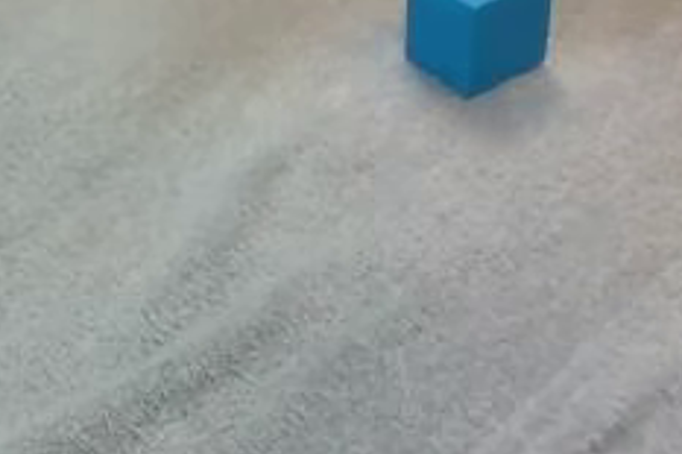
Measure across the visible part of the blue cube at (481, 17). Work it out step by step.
Actual size ≈ 5.3 cm
Edge pixels: (408, 17), (548, 17)
Apparent size = 548 - 408 = 140 px
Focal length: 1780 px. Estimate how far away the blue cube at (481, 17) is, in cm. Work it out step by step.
Depth = focal length × actual size / apparent size = 1780 × 5.3 / 140 = 67.4 cm
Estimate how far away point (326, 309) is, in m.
0.614
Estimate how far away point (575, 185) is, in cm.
65.1
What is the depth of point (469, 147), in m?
0.672
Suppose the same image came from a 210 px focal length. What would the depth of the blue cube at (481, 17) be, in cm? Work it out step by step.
Depth = focal length × actual size / apparent size = 210 × 5.3 / 140 = 8.0 cm
